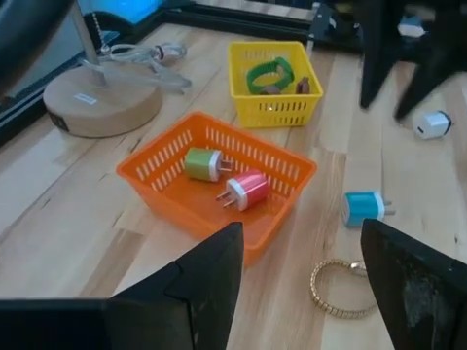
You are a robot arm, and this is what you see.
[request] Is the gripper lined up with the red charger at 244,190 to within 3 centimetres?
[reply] No.
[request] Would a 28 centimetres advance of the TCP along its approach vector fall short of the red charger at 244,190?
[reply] No.
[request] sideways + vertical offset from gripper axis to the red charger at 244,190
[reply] 4.3 centimetres to the left / 6.1 centimetres down.
